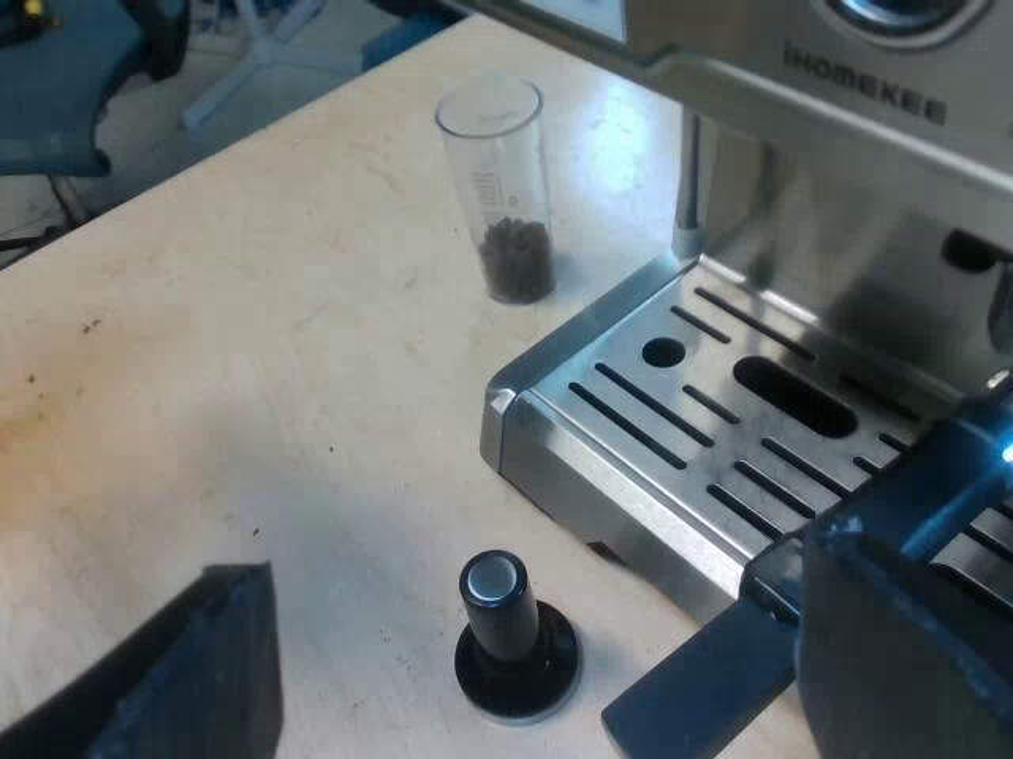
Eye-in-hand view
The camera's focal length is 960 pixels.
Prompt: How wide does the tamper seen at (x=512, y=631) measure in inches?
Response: Measured across, the tamper seen at (x=512, y=631) comes to 1.8 in.

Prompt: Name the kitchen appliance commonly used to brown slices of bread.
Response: A toaster

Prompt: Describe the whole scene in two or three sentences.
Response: A stainless steel espresso machine stands on a light, stained tabletop, with a black-handled object resting at its front. A black tamper and a clear cup holding dark brown pieces are on the table beside it. Two dark gripper fingers show at the bottom of the view, and part of a chair is visible in the background.

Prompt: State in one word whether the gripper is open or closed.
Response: Open

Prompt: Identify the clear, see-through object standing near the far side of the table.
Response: It is a clear measuring cup with some dark brown pieces in the bottom.

